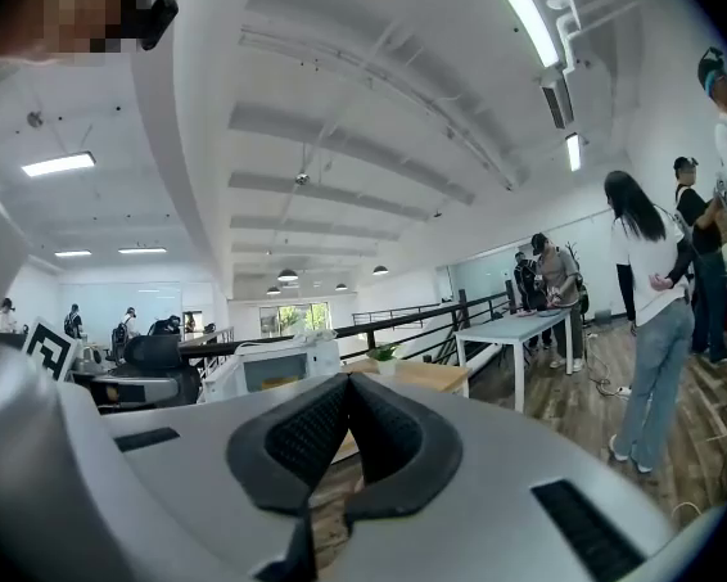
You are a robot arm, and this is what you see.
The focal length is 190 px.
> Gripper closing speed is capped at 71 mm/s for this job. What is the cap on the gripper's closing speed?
71 mm/s
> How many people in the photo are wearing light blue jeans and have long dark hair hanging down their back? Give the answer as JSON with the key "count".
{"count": 1}
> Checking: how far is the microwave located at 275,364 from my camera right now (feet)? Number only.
2.9
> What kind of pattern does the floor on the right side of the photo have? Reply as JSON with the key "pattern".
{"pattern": "wood grain planks"}
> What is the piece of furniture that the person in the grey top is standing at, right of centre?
It is a white table.
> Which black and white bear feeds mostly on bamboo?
The giant panda
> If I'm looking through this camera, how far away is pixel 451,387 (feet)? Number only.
2.7
